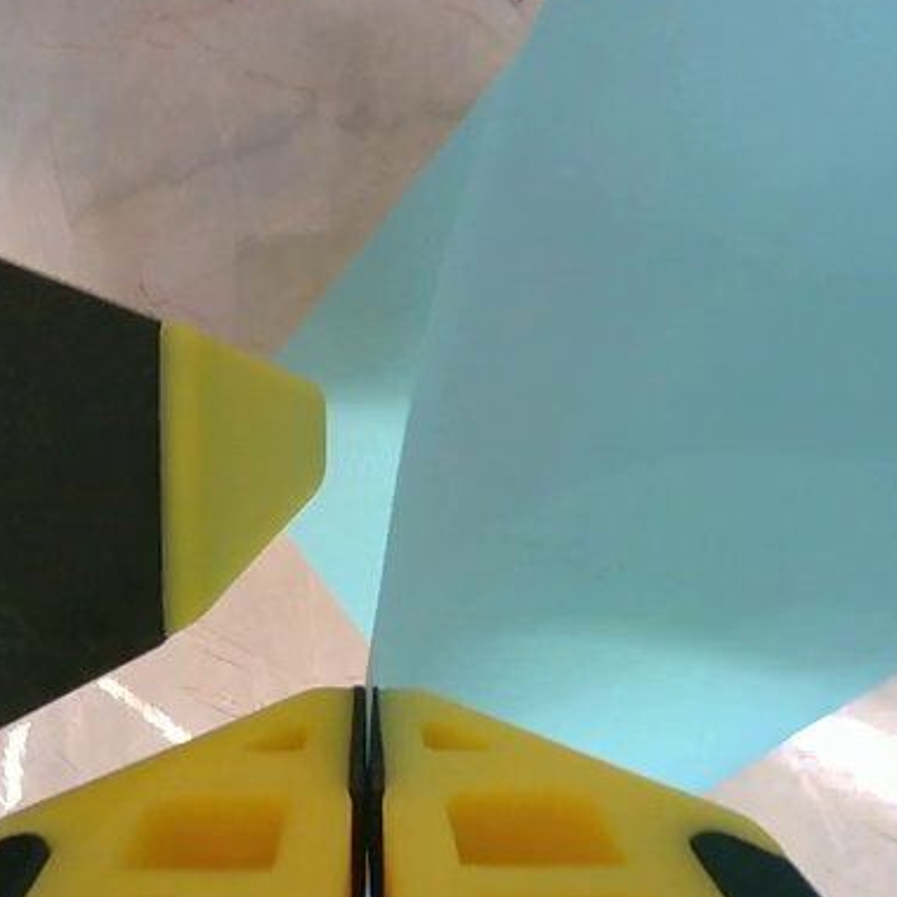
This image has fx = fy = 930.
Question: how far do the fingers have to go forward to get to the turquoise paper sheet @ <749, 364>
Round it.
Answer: 4 centimetres

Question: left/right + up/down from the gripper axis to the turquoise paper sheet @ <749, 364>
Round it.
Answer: right: 5 centimetres; up: 2 centimetres

